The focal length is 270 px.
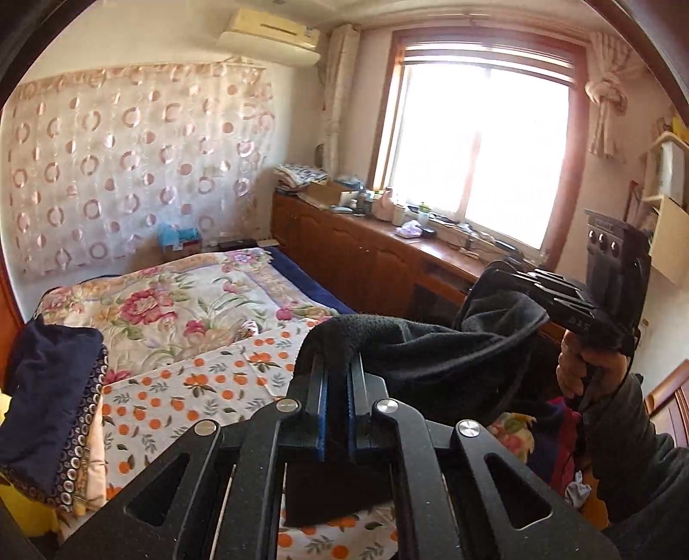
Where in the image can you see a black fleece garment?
(431, 349)

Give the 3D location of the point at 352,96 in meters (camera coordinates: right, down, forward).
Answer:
(0.123, -1.593, 1.771)

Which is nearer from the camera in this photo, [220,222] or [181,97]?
[181,97]

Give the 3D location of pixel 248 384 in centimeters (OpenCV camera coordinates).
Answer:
(-15.6, 16.2, 42.9)

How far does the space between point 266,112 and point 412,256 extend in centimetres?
157.8

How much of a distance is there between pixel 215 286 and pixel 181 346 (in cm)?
41.0

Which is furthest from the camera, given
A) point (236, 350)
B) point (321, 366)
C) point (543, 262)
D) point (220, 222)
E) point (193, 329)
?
point (220, 222)

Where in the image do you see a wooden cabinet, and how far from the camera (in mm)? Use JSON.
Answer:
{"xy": [366, 250], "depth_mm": 1608}

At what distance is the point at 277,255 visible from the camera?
154.1 centimetres

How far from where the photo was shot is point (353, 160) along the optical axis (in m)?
1.97

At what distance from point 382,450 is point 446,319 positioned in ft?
5.58

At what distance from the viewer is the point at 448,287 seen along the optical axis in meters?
1.29

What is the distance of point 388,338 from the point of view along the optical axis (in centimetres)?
11.9

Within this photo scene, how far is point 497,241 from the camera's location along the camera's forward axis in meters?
1.38

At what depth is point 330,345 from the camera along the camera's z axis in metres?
0.11

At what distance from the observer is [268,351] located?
1.673 feet

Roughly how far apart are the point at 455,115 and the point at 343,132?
93.3 centimetres

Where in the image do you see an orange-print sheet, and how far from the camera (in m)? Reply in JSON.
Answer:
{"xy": [194, 388], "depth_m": 0.388}

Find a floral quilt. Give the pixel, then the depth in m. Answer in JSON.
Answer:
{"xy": [172, 302], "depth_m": 0.959}

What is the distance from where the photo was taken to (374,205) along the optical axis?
5.944 feet

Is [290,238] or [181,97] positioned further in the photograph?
[290,238]
